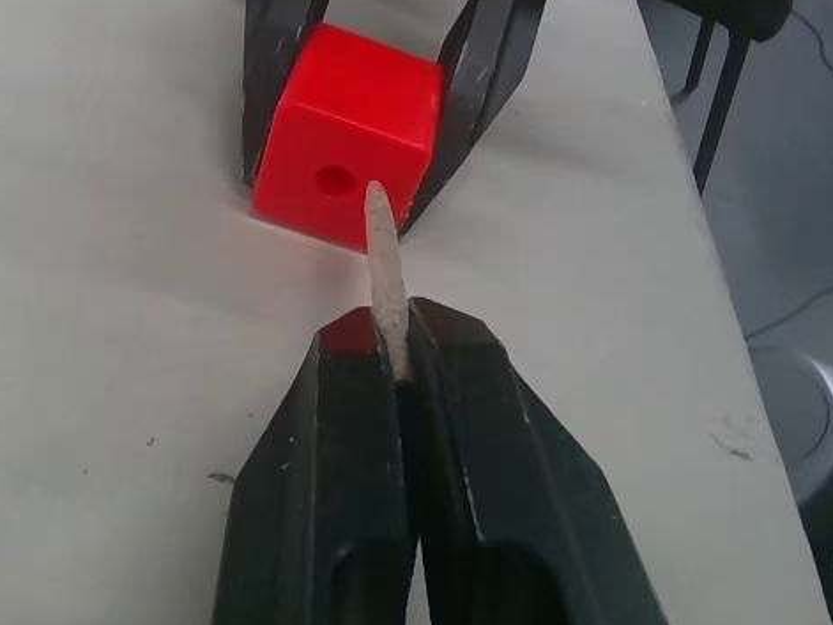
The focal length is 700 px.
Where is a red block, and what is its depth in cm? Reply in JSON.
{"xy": [359, 103], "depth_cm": 12.4}
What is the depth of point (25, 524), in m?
0.093
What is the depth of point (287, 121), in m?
0.122
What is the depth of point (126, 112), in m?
0.150
